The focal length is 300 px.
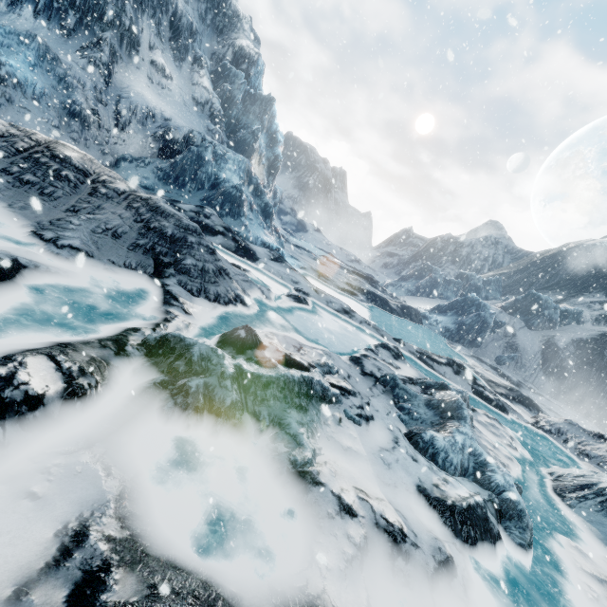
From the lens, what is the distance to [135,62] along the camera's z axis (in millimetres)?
25594

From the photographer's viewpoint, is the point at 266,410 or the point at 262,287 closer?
the point at 266,410

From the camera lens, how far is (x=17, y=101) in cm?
1494

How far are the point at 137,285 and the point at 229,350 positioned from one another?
312 centimetres

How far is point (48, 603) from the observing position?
212 cm

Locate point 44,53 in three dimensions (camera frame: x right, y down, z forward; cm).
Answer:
(-1393, -1342, 1630)

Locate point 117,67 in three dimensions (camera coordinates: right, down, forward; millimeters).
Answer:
(-14450, -18273, 23531)

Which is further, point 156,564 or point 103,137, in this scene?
point 103,137

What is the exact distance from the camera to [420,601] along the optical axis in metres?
3.83

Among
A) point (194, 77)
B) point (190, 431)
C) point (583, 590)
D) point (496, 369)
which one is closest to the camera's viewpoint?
point (190, 431)

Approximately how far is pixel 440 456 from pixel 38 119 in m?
22.8

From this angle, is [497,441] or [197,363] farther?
[497,441]

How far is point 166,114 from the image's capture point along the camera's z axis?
2470 centimetres

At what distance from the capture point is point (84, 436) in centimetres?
351

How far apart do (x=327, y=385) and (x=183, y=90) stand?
34.7 metres

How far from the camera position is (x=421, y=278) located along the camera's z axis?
50406 mm

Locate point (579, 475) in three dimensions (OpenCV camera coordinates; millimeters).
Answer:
(9050, 5654, 9969)

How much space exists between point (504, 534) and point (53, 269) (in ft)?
33.5

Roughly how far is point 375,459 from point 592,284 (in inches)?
2321

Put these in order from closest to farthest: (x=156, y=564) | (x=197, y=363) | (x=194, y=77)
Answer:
1. (x=156, y=564)
2. (x=197, y=363)
3. (x=194, y=77)

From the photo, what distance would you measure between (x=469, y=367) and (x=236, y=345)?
867 inches

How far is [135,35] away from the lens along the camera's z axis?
25453mm

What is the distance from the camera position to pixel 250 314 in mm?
9766
